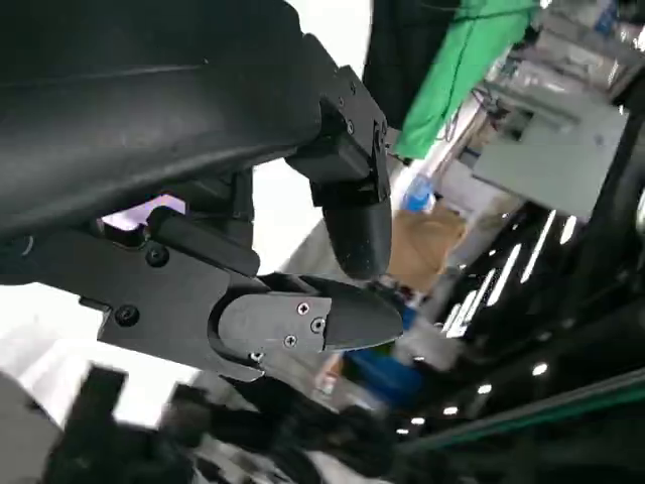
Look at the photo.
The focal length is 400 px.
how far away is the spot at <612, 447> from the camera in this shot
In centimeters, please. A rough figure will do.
245 centimeters.

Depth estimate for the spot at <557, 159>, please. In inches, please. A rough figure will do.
44 inches.

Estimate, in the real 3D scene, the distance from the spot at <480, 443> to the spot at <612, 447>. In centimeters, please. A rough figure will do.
135 centimeters.

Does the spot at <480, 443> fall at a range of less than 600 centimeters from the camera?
Yes.

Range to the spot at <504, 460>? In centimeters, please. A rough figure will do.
326 centimeters.

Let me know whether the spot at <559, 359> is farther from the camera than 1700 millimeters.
Yes.

